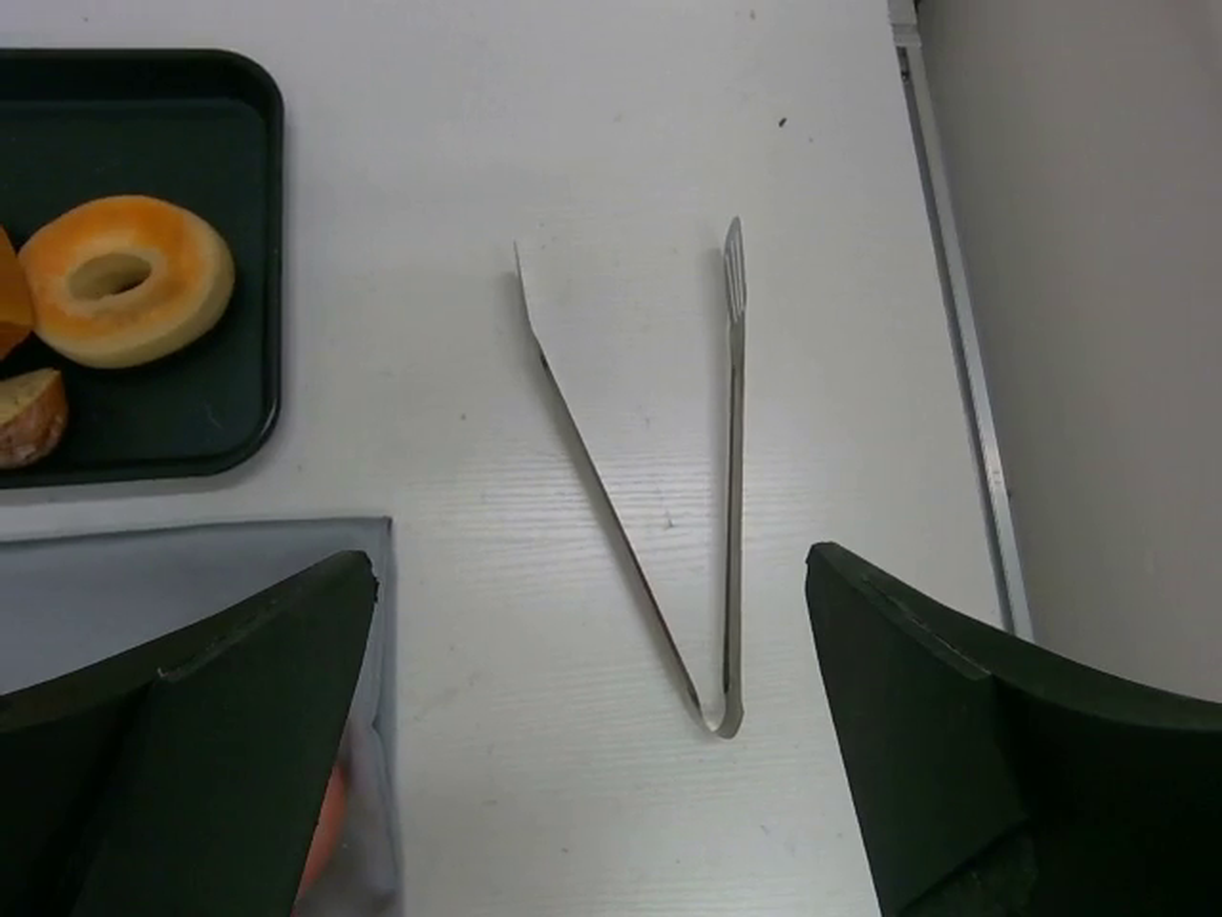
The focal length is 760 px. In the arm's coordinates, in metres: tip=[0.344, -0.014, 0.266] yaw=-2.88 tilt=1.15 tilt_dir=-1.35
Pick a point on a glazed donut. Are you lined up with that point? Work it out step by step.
Glazed donut: pixel (128, 276)
Going straight down, the gripper lands at: (560, 632)
Error right in the picture ≈ -0.219 m
Error up in the picture ≈ 0.173 m
Picture right, in the arm's axes = (cos(yaw), sin(yaw)) = (cos(-2.88), sin(-2.88)) = (-0.966, -0.259)
Picture up, in the arm's axes = (-sin(yaw), cos(yaw)) = (0.259, -0.966)
Move = error right × picture right + error up × picture up = -0.219 × (-0.966, -0.259) + 0.173 × (0.259, -0.966) = (0.256, -0.110) m
New position = tip + move = (0.344, -0.014) + (0.256, -0.110) = (0.600, -0.124) m
Distance to move = √(0.256² + (-0.110)²) = 0.279 m
Lined up (within 0.02 m)? 0.279 ≥ 0.02, so no
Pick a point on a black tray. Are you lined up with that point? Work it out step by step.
Black tray: pixel (176, 125)
Going straight down, the gripper lands at: (560, 632)
Error right in the picture ≈ -0.219 m
Error up in the picture ≈ 0.277 m
Picture right, in the arm's axes = (cos(yaw), sin(yaw)) = (cos(-2.88), sin(-2.88)) = (-0.966, -0.259)
Picture up, in the arm's axes = (-sin(yaw), cos(yaw)) = (0.259, -0.966)
Move = error right × picture right + error up × picture up = -0.219 × (-0.966, -0.259) + 0.277 × (0.259, -0.966) = (0.283, -0.211) m
New position = tip + move = (0.344, -0.014) + (0.283, -0.211) = (0.627, -0.225) m
Distance to move = √(0.283² + (-0.211)²) = 0.353 m
Lined up (within 0.02 m)? 0.353 ≥ 0.02, so no
